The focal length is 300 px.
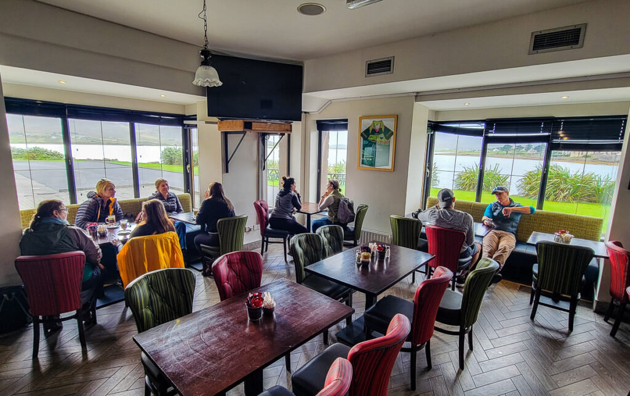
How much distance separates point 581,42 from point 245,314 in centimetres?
374

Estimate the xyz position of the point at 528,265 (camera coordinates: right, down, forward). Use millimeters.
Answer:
(3007, 959, 4215)

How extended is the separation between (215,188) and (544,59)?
403 centimetres

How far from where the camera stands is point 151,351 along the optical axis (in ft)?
5.22

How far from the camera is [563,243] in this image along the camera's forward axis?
3.50m

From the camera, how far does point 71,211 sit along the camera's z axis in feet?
14.3

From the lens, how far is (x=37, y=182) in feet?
14.5

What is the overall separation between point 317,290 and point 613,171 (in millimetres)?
4626

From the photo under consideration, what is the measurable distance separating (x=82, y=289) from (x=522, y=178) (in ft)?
20.2

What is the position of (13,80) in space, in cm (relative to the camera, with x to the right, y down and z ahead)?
(-382, -149, 379)

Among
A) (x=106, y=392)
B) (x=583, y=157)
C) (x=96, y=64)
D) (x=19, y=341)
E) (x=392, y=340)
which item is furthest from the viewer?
(x=583, y=157)

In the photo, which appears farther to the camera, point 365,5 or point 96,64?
point 96,64

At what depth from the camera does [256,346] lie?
165cm

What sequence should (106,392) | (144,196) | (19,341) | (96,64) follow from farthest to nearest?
(144,196) → (96,64) → (19,341) → (106,392)

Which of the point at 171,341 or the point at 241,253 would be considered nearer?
the point at 171,341

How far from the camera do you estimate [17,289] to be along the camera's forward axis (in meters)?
2.94

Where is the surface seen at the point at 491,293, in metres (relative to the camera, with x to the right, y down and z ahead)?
(2.36, 1.27, 3.99)

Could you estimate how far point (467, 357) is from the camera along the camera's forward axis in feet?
8.95

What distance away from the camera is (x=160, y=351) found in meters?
1.59

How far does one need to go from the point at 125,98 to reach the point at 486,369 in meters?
6.31

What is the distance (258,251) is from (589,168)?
536 cm

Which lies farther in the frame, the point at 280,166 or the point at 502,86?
the point at 280,166

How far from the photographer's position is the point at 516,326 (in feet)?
10.6
